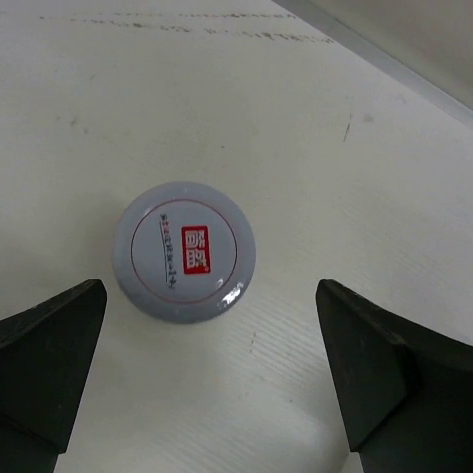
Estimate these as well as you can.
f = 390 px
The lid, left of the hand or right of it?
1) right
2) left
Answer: 2)
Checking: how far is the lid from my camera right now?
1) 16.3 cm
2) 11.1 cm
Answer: 1)
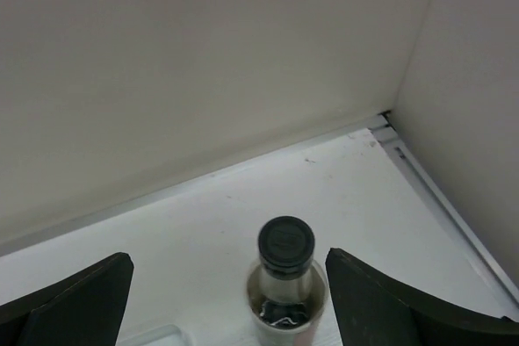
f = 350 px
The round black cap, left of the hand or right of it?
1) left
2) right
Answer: 2)
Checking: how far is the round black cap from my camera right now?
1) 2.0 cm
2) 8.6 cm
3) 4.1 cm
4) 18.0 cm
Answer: 4)
